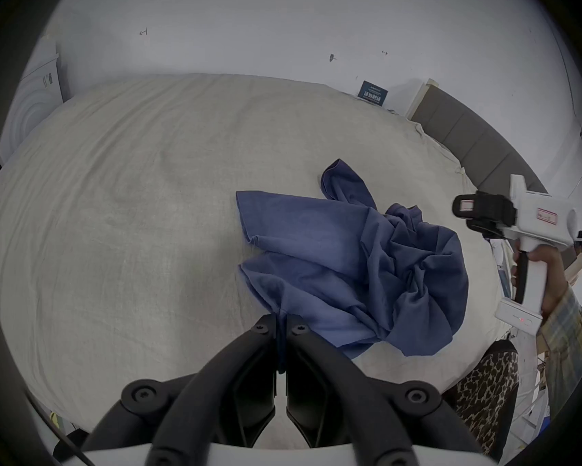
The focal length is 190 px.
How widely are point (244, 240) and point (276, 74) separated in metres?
0.974

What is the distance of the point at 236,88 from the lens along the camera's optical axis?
0.505 metres

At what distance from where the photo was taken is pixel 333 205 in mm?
260

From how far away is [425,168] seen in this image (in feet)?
1.670

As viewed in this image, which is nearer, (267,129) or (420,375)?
(420,375)

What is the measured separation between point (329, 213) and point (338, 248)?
5.2 cm

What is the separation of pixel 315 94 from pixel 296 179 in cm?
59.2

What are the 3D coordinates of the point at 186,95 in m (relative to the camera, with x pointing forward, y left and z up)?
(0.416, 0.299, 0.402)

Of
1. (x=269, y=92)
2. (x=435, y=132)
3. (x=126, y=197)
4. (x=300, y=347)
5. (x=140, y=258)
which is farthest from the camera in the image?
(x=435, y=132)

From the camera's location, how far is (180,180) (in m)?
0.241

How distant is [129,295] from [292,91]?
0.770m

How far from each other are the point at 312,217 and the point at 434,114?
108.3 centimetres

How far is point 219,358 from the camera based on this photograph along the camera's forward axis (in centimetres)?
6.2

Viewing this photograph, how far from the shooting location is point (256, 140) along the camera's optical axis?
0.336 metres

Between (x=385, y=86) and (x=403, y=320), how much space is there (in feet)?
4.055

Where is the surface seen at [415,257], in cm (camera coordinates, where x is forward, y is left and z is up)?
(19.8, -14.7, -2.9)

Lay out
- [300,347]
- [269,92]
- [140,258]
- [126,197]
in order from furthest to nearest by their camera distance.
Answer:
[269,92], [126,197], [140,258], [300,347]

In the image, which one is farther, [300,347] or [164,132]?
[164,132]

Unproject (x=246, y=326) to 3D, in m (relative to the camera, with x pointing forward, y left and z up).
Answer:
(0.170, 0.042, -0.091)

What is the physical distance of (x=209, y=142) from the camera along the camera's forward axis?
30.1 centimetres

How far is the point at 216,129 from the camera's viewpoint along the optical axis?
0.329 m

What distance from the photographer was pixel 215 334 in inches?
6.21

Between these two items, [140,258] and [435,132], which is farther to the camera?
[435,132]
